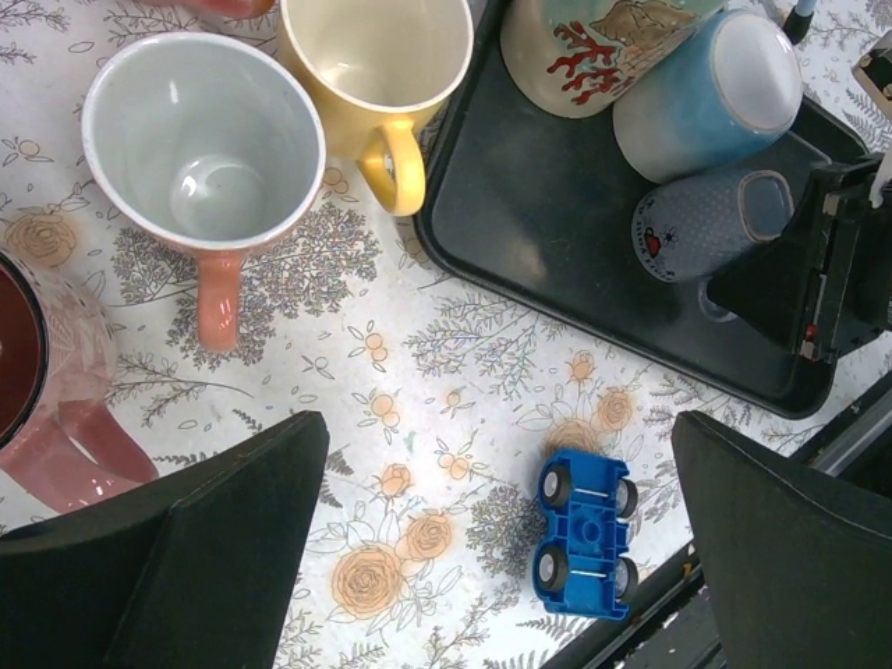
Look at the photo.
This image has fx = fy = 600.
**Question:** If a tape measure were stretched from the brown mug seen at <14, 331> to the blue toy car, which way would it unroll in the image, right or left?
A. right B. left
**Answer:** A

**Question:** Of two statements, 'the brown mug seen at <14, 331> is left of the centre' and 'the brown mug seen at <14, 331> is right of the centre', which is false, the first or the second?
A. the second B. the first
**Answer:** A

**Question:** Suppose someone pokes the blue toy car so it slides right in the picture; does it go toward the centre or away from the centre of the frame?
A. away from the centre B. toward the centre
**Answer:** A

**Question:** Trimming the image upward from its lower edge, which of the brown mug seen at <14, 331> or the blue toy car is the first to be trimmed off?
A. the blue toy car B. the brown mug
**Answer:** A

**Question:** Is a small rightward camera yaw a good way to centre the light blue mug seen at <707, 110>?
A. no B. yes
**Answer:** B

